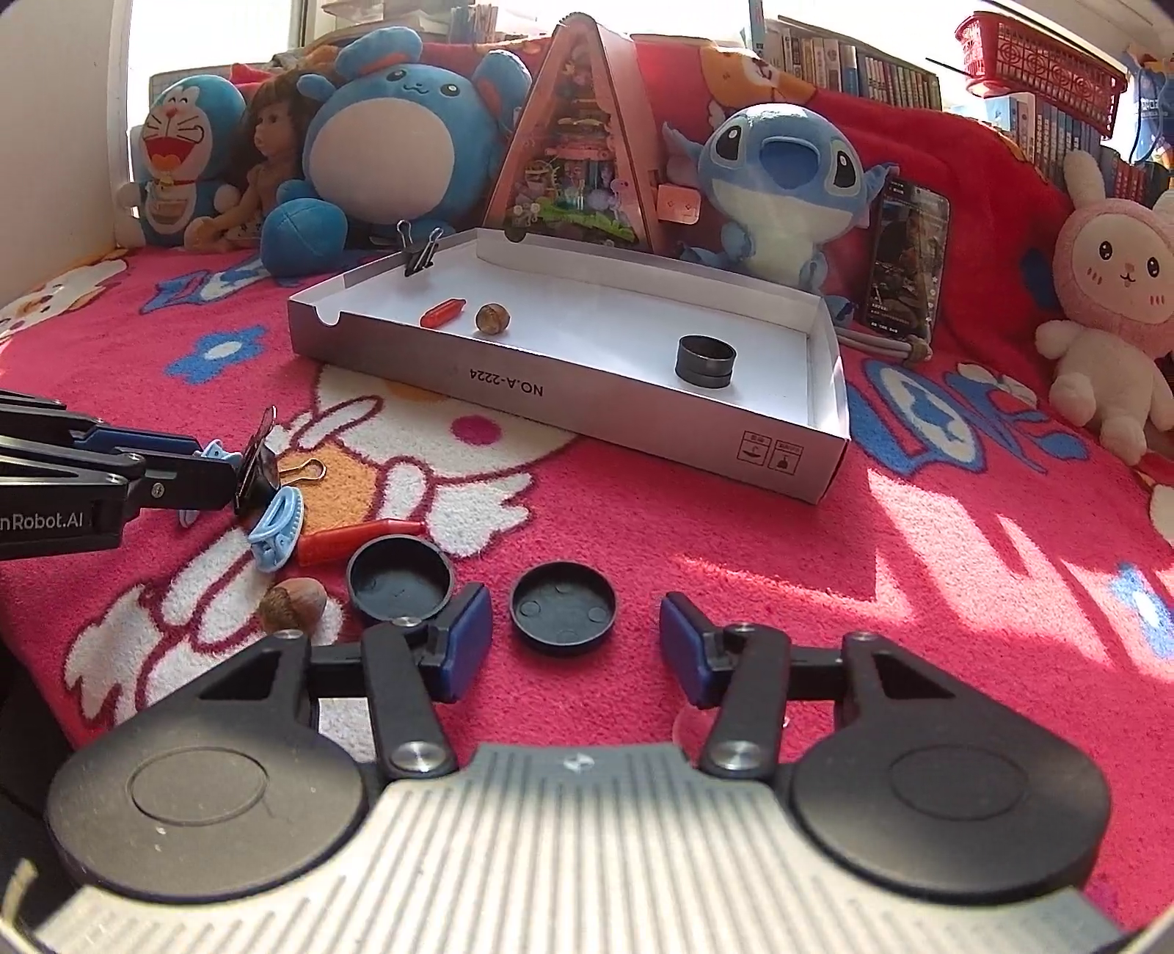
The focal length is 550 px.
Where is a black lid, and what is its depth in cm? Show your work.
Position in the image: (563, 606)
Opposite edges: (509, 608), (615, 608)
Span in pixels = 615 - 509 = 106 px
Real span ≈ 3.2 cm
Distance = focal length · real span / span in pixels = 550 · 3.2 / 106 = 16.6 cm
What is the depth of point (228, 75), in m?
0.52
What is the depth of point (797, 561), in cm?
19.6
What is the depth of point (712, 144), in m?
0.40
